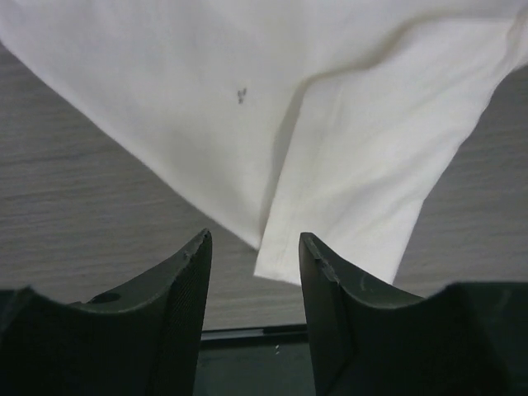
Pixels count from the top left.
Input: How far ahead, along the approach direction, is the cloth at pixel (292,115) from the gripper fingers? Roughly is fine. Don't use digits.
Output: One hundred two millimetres.
Input: Do I correct left or right to get aligned with the cloth at pixel (292,115)?
Output: Right.
